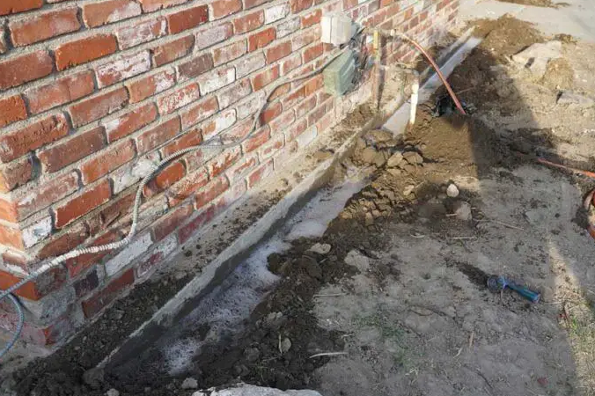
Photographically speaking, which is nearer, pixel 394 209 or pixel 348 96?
pixel 394 209

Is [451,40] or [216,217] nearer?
[216,217]

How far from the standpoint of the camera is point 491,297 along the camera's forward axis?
274 cm

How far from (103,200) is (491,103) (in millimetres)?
3932

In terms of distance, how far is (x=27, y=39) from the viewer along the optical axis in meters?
1.70

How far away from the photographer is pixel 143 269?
2.44 meters

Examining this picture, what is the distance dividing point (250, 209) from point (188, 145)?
22.9 inches

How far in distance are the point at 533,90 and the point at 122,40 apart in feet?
14.2

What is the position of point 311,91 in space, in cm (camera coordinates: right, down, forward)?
(8, -64, 352)

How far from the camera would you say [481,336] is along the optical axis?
2516 mm

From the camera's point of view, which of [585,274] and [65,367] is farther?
[585,274]

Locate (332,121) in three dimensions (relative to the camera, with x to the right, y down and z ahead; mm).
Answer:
(235, -514, 3935)

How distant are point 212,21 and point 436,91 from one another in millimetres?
2995

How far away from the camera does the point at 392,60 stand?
15.7 ft

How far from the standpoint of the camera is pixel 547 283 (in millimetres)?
2883

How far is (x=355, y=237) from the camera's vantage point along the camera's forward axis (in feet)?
10.3

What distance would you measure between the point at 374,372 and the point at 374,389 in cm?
8

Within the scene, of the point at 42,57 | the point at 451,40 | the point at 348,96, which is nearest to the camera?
the point at 42,57

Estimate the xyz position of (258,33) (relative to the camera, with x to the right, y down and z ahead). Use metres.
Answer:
(-0.19, -0.80, 2.84)

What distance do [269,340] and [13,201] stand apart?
3.71 feet

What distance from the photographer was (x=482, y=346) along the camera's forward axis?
8.09 feet

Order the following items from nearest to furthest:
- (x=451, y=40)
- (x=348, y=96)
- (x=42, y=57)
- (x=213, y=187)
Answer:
1. (x=42, y=57)
2. (x=213, y=187)
3. (x=348, y=96)
4. (x=451, y=40)

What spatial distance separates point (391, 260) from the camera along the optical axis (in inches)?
118
